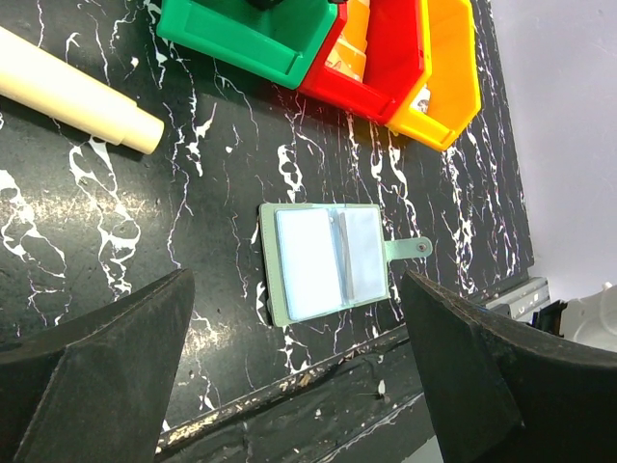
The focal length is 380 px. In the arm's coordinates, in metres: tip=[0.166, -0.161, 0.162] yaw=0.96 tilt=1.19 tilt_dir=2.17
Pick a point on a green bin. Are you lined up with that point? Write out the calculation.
Green bin: pixel (275, 42)
Going straight down, the gripper lands at: (156, 289)
Error right in the picture ≈ 0.058 m
Error up in the picture ≈ 0.189 m
Picture right, in the arm's axes = (cos(yaw), sin(yaw)) = (cos(0.96), sin(0.96)) = (0.574, 0.819)
Picture up, in the arm's axes = (-sin(yaw), cos(yaw)) = (-0.819, 0.574)
Move = error right * picture right + error up * picture up = 0.058 * (0.574, 0.819) + 0.189 * (-0.819, 0.574) = (-0.121, 0.156) m
Target = tip + move = (0.166, -0.161) + (-0.121, 0.156) = (0.045, -0.005) m
Distance to move = sqrt((-0.121)^2 + 0.156^2) = 0.197 m
Lined up (within 0.02 m)? 0.197 >= 0.02, so no
